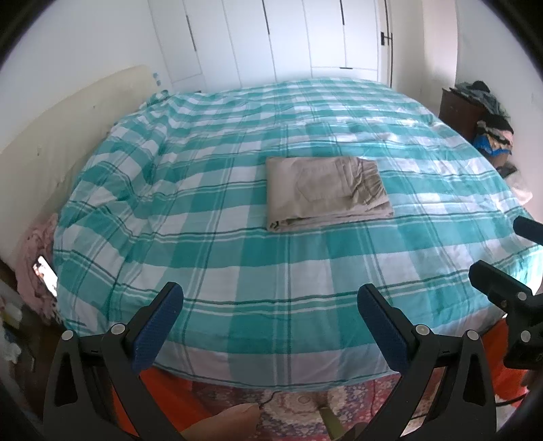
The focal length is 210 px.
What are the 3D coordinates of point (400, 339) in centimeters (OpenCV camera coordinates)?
(5.2, 4.5, 6.1)

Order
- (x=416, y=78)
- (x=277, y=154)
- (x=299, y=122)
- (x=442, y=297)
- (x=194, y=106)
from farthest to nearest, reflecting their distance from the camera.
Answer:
(x=416, y=78)
(x=194, y=106)
(x=299, y=122)
(x=277, y=154)
(x=442, y=297)

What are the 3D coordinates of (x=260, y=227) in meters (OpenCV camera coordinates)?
(-0.018, 0.006, 0.463)

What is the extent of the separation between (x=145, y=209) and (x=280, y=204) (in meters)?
0.433

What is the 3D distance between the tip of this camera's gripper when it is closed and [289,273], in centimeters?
24.9

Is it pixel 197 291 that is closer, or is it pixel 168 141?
pixel 197 291

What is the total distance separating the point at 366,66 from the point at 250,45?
1.261 meters

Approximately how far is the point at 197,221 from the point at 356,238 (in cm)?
37.7

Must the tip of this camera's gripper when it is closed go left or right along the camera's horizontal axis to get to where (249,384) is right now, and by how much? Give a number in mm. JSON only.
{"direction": "left", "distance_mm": 33}

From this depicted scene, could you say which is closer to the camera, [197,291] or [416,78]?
[197,291]

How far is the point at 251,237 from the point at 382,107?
3.178 feet

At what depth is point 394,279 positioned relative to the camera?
314mm

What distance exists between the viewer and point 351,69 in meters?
1.666

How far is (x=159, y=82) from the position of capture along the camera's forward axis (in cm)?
147.1

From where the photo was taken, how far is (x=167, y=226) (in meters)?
0.512

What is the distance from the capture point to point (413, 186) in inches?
18.36

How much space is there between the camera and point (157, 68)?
1445 mm

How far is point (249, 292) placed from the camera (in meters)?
0.355

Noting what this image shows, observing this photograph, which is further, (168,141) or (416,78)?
(416,78)

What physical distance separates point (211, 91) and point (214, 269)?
7.321 feet

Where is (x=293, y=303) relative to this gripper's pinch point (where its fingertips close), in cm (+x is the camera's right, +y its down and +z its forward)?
(4.1, 9.5, 19.5)

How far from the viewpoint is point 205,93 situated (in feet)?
4.239

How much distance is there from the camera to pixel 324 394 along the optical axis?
0.527 m

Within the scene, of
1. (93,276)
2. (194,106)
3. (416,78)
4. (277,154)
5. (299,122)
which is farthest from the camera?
(416,78)

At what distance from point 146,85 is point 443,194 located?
6.019 feet

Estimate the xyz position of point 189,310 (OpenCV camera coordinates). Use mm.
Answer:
(-141, 154, 331)

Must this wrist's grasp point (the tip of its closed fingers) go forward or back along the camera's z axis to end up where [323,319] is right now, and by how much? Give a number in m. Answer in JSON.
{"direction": "forward", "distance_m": 0.161}
